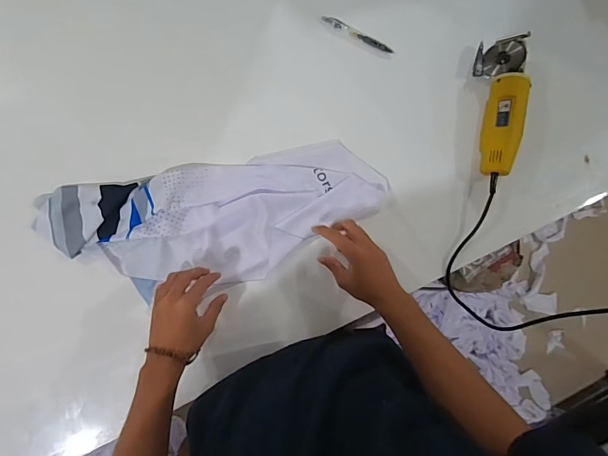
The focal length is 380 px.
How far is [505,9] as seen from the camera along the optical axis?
0.722 meters

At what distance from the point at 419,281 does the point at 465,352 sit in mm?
914

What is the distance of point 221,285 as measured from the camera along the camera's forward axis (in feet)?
1.993

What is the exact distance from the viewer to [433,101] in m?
0.679

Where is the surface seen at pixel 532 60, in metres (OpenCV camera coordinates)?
(0.415, -0.306, 0.706)

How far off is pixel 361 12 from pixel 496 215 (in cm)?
45.0

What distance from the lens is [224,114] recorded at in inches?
27.00

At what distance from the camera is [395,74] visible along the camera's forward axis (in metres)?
0.686

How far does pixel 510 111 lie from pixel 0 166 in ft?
2.911

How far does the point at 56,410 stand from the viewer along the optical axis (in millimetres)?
591

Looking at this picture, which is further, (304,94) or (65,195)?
(304,94)

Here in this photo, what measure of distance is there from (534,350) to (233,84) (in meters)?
1.437

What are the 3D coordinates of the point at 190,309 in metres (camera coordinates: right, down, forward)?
(-0.153, 0.110, 0.504)

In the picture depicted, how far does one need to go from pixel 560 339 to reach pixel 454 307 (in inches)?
17.81

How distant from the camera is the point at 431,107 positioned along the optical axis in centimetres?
67.8

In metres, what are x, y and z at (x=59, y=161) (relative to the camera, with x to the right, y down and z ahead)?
(-0.452, -0.123, 0.673)

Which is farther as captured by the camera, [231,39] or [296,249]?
[231,39]

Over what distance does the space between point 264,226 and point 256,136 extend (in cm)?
17.6

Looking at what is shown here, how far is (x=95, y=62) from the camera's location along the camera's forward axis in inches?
25.99

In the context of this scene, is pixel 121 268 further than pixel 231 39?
No

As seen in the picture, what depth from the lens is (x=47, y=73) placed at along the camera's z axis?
0.647 metres
